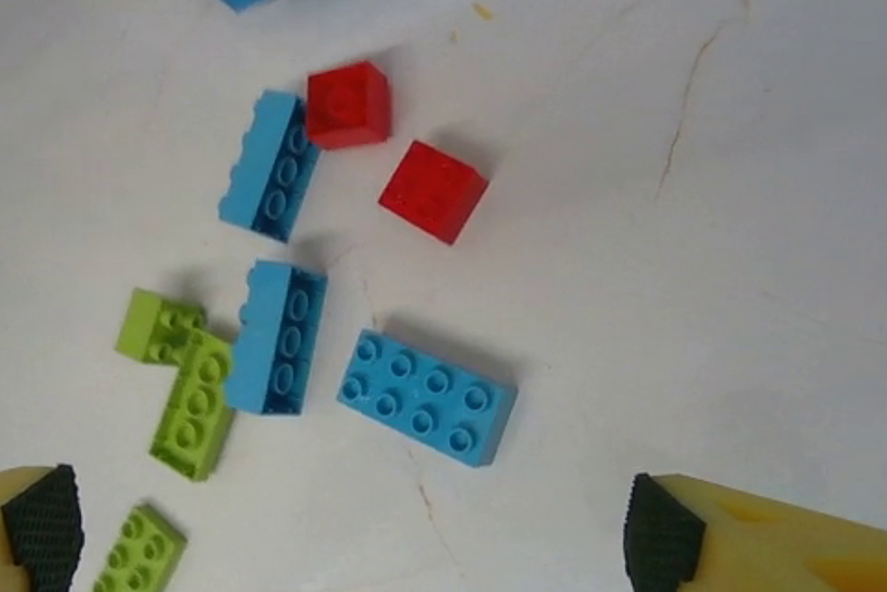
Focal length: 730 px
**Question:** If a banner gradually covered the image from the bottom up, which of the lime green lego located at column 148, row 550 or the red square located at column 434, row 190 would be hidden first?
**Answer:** the lime green lego

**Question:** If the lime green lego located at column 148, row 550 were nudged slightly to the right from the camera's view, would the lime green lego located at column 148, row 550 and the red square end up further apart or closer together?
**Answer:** closer together

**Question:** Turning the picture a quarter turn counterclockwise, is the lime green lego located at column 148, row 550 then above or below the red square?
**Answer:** below

